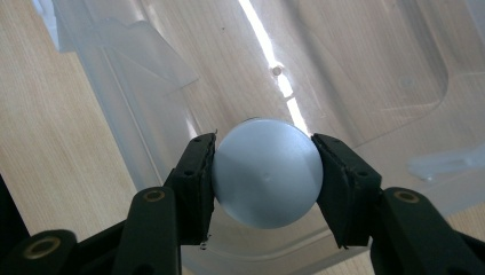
* **ball pixel:** (265,172)
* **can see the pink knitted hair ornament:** no
